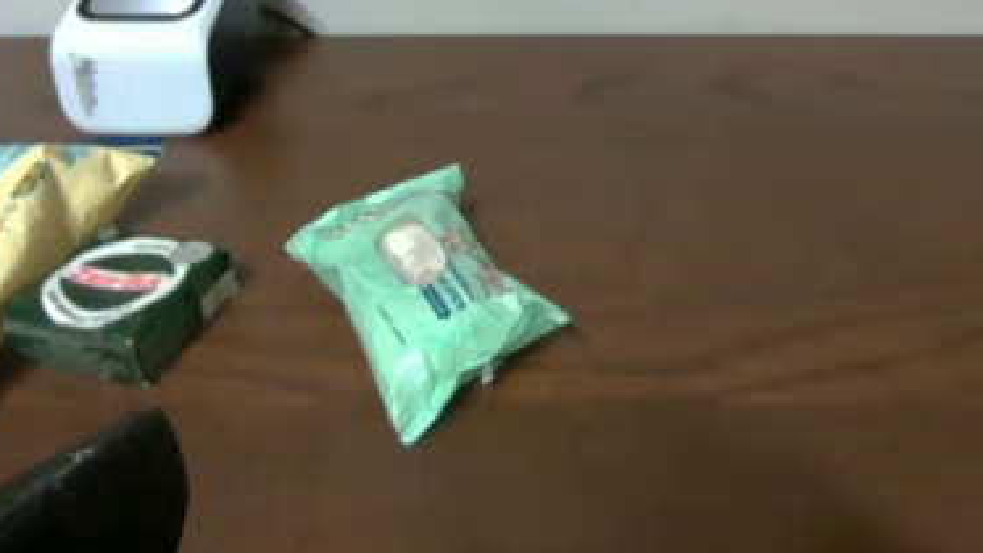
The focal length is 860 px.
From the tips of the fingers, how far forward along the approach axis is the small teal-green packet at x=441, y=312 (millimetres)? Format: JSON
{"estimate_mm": 194}
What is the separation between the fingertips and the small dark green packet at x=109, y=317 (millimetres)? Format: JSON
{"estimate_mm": 297}
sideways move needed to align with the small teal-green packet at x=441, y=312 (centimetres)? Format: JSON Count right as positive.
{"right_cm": -6}
